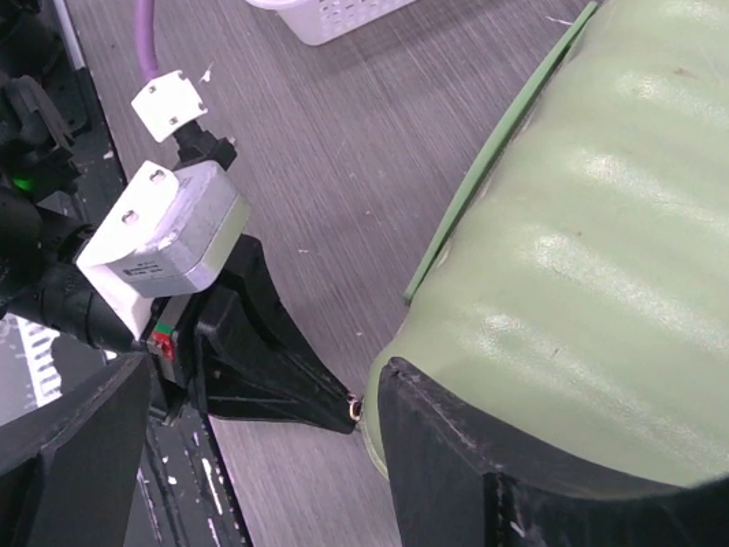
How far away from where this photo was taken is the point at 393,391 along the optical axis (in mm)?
132

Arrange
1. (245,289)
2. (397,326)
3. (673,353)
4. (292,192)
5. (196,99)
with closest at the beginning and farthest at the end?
(673,353), (196,99), (245,289), (397,326), (292,192)

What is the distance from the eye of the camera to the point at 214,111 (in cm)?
50.3

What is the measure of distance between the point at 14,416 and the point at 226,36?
374 millimetres

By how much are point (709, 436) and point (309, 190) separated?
34.8 centimetres

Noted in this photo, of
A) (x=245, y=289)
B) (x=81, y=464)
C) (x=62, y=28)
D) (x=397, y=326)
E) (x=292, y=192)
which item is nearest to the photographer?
(x=81, y=464)

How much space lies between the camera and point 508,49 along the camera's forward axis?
492 millimetres

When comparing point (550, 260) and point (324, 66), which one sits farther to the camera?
point (324, 66)

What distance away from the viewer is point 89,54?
53.6 cm

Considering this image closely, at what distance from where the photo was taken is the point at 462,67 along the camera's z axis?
492 mm

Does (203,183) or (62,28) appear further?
(62,28)

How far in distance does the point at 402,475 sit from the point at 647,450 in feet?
0.283

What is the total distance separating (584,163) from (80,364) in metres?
0.396

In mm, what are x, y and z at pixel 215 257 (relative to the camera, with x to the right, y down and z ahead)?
(-50, -5, 193)

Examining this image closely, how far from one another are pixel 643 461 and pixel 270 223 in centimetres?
34.4

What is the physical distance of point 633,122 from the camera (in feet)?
0.661

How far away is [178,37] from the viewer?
529 millimetres

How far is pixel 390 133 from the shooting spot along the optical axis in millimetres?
481

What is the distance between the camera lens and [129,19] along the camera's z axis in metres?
0.542

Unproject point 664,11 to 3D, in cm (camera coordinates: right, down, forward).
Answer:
(9.6, -8.5, 21.3)

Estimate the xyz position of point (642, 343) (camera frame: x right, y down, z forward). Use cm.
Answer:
(7.8, 2.0, 18.2)

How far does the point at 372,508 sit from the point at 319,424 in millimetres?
124

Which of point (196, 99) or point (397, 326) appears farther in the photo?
point (397, 326)
